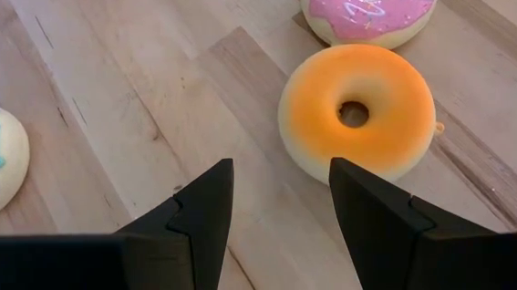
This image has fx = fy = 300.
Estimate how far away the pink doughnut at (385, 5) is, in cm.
17.5
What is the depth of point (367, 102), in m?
0.162
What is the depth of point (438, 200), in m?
0.166
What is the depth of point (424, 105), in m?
0.154
